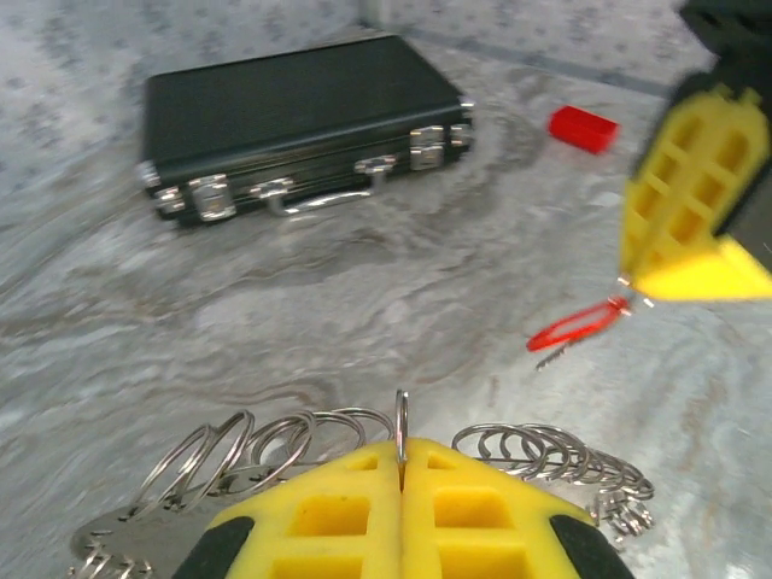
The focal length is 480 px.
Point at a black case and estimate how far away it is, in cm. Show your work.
Pixel: (293, 133)
Edge pixels: (141, 159), (471, 102)
Apparent span = √((471 - 141)² + (159 - 102)²) = 335 px
Physical span ≈ 28.6 cm
Distance from the camera = focal length · physical span / apparent span = 480 · 28.6 / 335 = 41.0 cm
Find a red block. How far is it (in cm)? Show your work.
Pixel: (583, 129)
Edge pixels: (552, 117), (612, 140)
Apparent span = √((612 - 552)² + (140 - 117)²) = 64 px
Physical span ≈ 6.6 cm
Distance from the camera = focal length · physical span / apparent span = 480 · 6.6 / 64 = 49.5 cm
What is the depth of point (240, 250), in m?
0.406
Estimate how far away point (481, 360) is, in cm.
32.2
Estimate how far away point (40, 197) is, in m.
0.470
